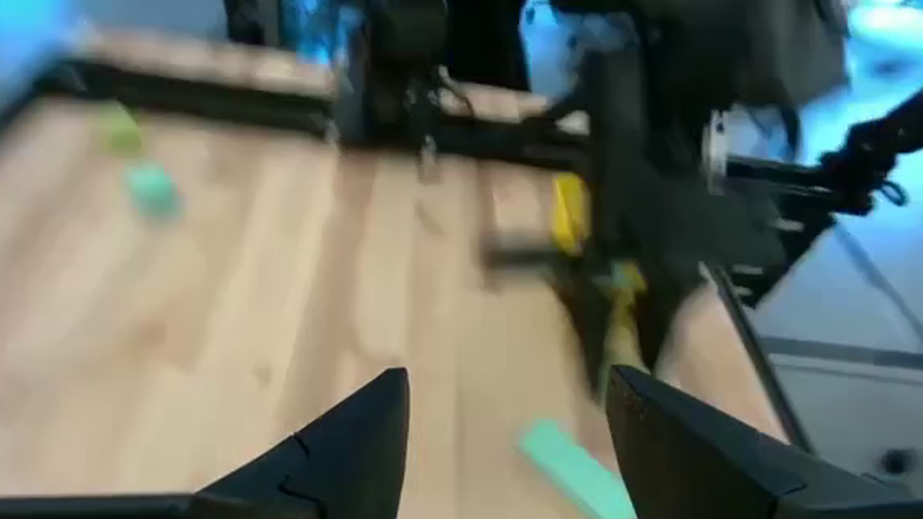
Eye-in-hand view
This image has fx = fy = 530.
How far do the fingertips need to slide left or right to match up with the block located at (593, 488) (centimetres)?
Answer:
right: 8.1 centimeters
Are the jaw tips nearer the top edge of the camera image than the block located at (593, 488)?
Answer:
yes
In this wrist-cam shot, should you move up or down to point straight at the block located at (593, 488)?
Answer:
down
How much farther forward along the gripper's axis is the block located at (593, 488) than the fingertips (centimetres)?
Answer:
19.9 centimeters
